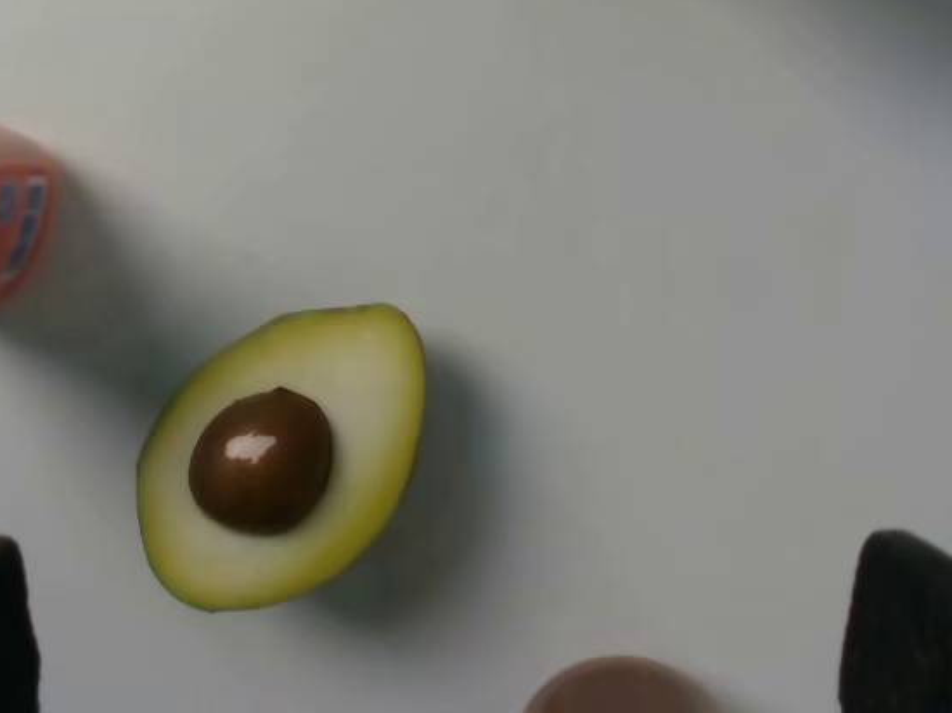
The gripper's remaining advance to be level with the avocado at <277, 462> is 12.4cm.
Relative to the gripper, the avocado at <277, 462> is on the left.
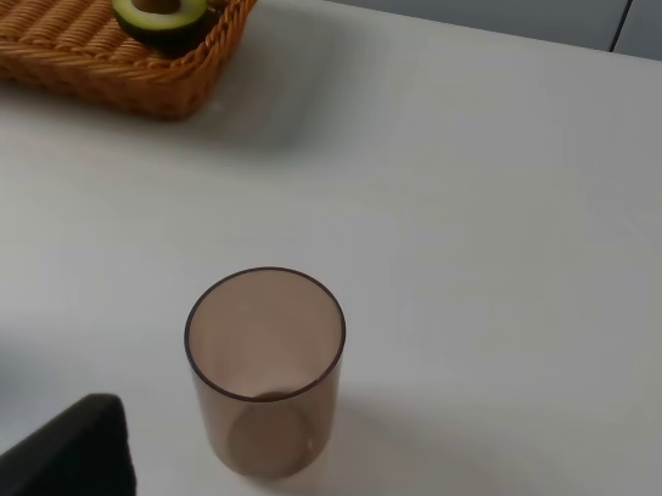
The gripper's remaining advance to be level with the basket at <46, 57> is 38.3cm.
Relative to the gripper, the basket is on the left.
